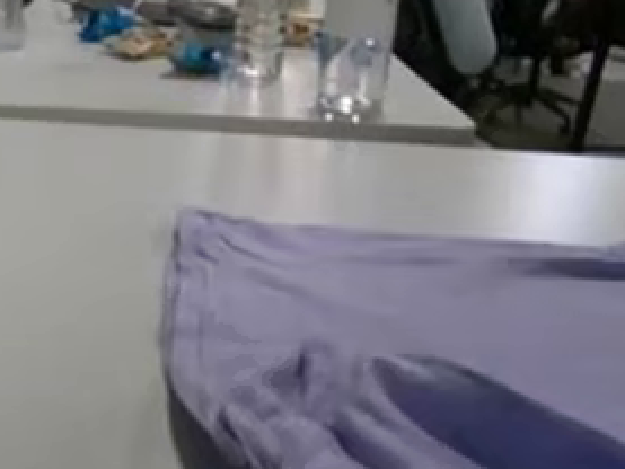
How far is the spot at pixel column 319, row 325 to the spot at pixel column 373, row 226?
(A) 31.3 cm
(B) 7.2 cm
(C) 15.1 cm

(C)

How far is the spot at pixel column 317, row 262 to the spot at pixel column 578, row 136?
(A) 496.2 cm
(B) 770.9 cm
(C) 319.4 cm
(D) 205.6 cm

(C)

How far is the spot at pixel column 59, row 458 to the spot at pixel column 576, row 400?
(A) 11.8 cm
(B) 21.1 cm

(B)

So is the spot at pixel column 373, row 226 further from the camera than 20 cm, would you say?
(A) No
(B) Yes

(B)

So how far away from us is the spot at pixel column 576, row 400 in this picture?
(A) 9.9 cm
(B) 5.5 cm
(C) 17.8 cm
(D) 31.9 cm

(D)

